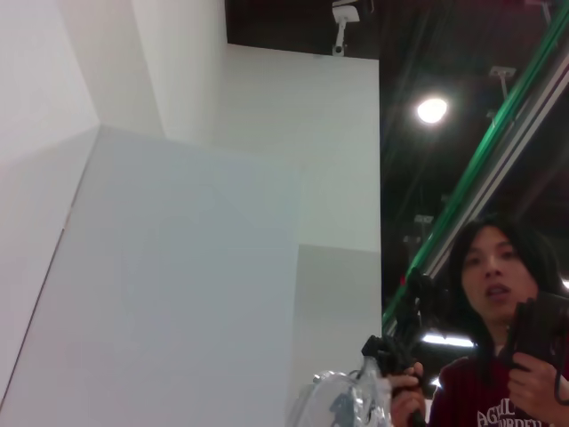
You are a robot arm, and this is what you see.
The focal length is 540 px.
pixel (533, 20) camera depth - 11 ft
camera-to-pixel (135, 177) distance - 3 ft
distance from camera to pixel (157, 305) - 3 ft
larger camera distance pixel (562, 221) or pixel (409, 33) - Pixel (562, 221)
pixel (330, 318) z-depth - 7 ft
